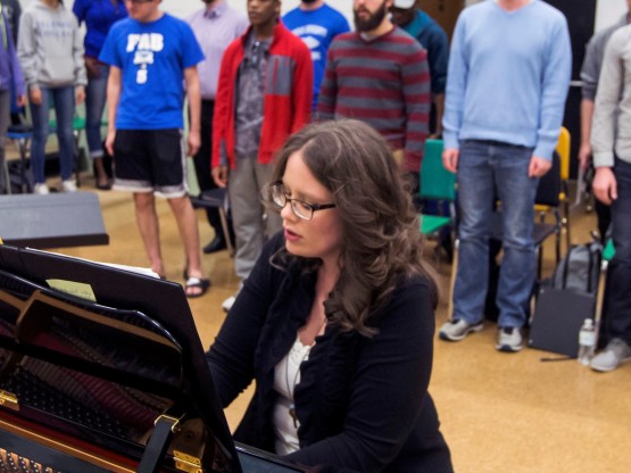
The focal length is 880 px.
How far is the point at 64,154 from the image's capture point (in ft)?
22.9

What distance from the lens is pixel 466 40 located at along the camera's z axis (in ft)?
12.8

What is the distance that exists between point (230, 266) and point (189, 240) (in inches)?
23.2

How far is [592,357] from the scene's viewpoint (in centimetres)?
384

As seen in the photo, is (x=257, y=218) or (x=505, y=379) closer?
(x=505, y=379)

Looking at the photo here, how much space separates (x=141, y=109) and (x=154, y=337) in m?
3.34

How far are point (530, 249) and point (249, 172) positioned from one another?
1.44 m

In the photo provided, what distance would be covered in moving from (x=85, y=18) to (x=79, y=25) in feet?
0.55

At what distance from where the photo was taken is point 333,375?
1709mm

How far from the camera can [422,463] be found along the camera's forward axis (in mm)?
1770

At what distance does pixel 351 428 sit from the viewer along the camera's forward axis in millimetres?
1665

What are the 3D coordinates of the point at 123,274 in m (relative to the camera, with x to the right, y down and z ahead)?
(-0.26, 0.05, 1.20)

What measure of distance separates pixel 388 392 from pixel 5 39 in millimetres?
5355

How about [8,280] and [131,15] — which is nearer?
[8,280]

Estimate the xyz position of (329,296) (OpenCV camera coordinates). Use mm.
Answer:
(28, 121, 1790)

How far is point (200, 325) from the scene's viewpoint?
13.8 feet

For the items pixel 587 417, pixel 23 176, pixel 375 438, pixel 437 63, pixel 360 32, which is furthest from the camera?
pixel 23 176

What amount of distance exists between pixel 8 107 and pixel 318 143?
5.10 metres

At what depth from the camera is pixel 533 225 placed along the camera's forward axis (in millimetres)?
4262

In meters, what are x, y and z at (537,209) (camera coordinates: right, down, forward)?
(1.19, -0.14, 4.78)

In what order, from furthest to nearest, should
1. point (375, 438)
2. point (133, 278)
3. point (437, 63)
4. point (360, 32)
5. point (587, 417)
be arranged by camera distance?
point (437, 63) > point (360, 32) > point (587, 417) > point (375, 438) > point (133, 278)

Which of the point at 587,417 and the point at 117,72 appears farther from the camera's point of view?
the point at 117,72

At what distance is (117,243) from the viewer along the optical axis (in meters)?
5.62
